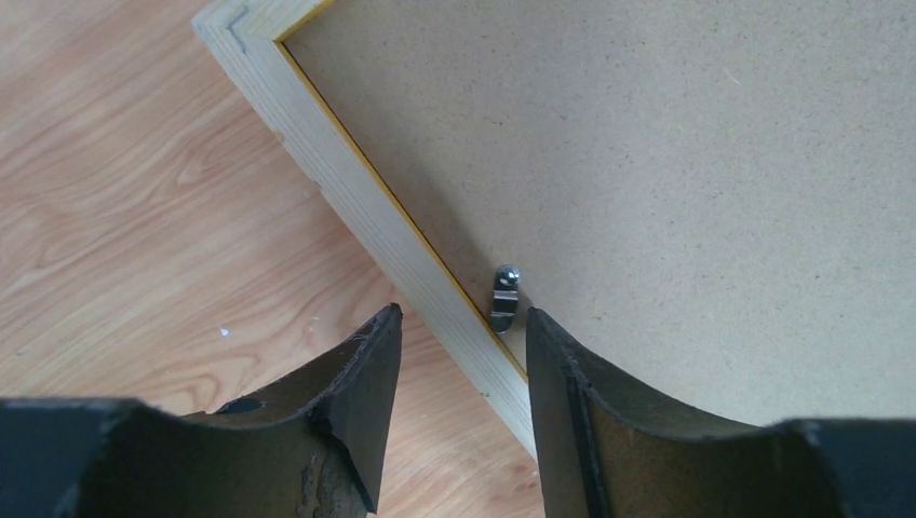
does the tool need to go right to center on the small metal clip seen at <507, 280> yes
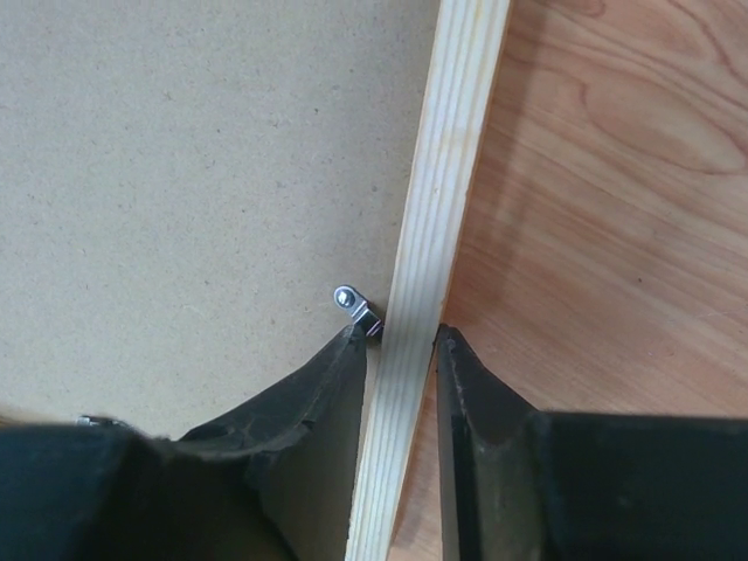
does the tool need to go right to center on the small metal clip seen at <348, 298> no
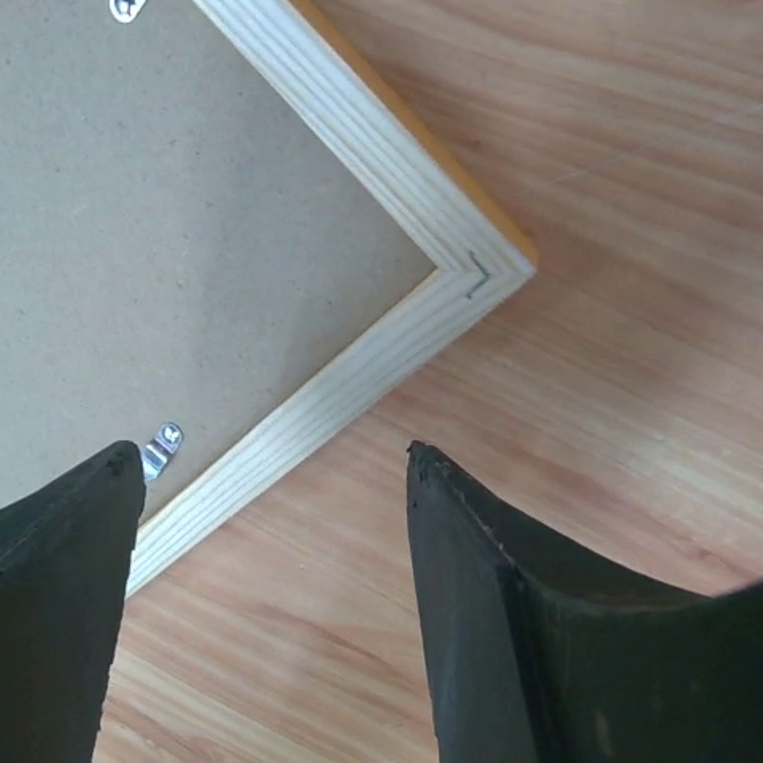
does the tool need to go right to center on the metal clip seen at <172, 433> no
